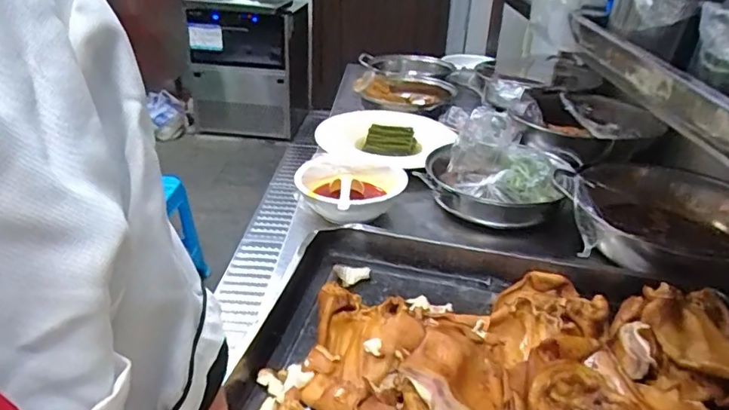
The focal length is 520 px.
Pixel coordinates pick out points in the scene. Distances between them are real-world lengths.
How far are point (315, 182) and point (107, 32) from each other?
80.3cm

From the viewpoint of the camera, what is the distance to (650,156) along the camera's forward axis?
1002mm

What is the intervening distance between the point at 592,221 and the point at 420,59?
136.5cm

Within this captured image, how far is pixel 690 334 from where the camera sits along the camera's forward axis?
63.1cm

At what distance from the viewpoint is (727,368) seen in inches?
22.96

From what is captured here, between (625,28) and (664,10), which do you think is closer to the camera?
(664,10)

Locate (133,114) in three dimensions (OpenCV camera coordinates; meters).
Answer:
(-0.097, -0.038, 0.218)

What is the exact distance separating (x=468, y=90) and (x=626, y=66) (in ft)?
3.611

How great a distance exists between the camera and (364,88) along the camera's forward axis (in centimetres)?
155.3

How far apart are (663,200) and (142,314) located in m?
0.904

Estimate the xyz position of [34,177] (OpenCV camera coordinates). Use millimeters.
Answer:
(-101, -8, 160)

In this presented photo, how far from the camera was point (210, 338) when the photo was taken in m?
0.311

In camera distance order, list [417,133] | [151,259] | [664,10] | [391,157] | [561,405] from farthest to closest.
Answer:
[417,133] > [391,157] > [664,10] > [561,405] > [151,259]

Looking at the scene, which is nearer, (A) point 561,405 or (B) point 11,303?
(B) point 11,303

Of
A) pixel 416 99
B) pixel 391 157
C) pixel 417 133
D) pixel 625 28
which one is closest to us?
pixel 625 28

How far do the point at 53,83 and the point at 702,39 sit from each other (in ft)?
1.550

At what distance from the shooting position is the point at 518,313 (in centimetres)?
62.4

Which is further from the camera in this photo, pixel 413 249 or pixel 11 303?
pixel 413 249

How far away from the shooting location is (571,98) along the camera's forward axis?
1.374 m

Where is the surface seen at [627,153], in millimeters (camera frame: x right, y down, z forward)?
(534, -105, 1058)

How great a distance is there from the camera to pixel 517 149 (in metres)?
1.048

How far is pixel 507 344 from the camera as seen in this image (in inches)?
23.86

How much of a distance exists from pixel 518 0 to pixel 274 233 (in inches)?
63.15
